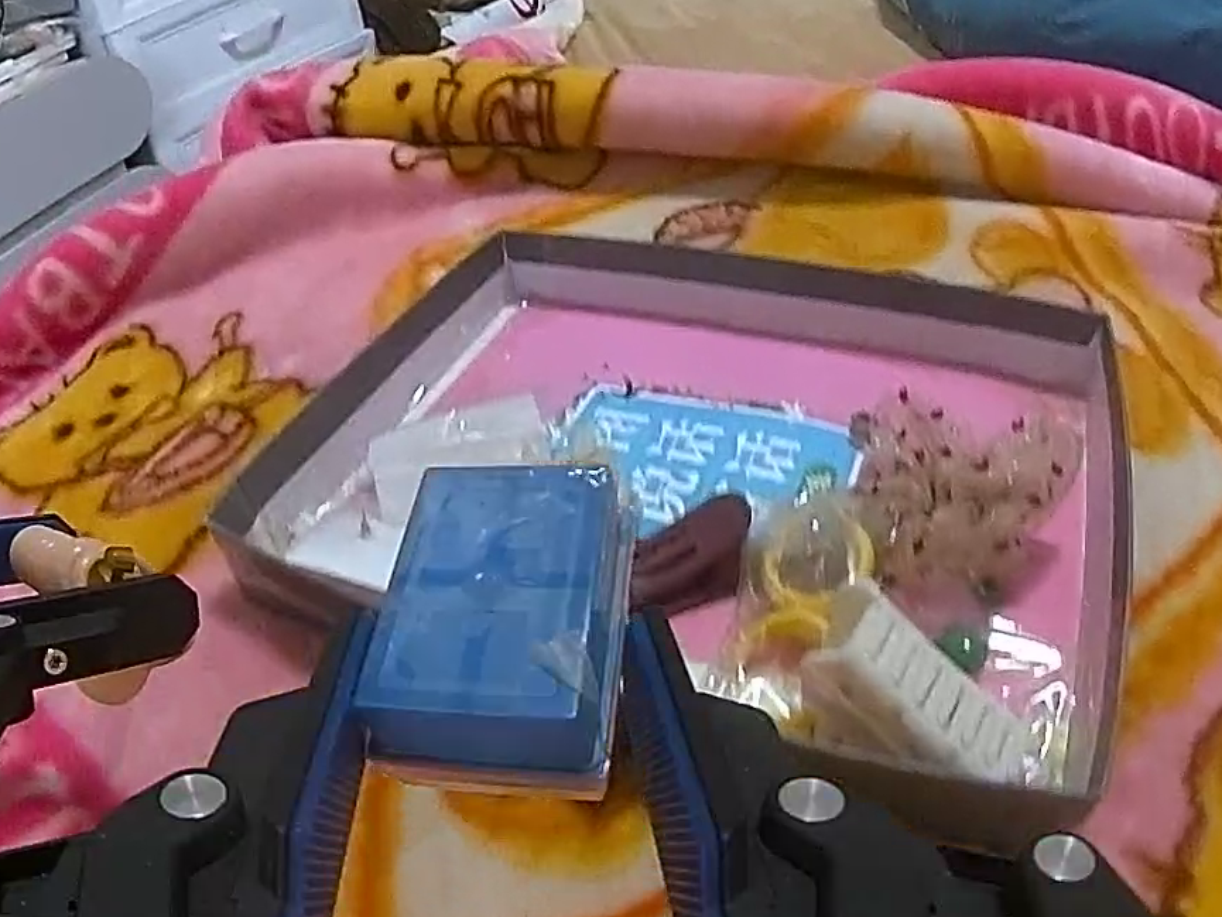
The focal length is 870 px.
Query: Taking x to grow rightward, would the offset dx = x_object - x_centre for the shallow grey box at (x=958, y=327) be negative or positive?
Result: Positive
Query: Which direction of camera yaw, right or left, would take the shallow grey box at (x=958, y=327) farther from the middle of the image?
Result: Left
